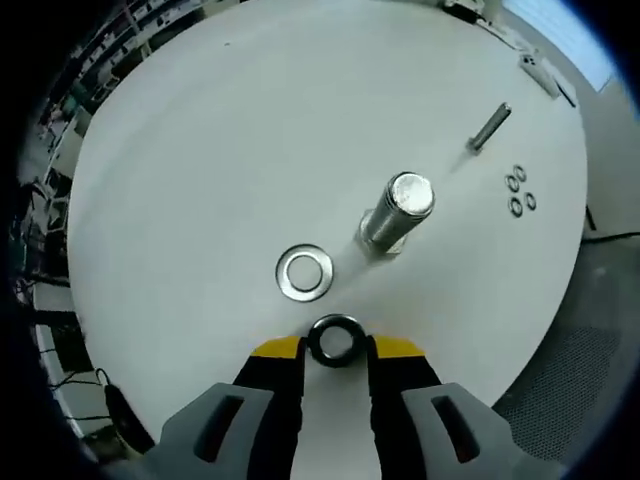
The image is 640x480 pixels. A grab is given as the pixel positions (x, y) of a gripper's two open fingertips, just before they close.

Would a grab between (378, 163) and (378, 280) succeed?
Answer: Yes

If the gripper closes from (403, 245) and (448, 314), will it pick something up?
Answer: No

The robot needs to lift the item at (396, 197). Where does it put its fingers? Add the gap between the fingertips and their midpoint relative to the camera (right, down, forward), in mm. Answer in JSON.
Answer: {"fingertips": [[367, 186], [420, 252]], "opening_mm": 42, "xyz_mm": [29, -13, 100]}

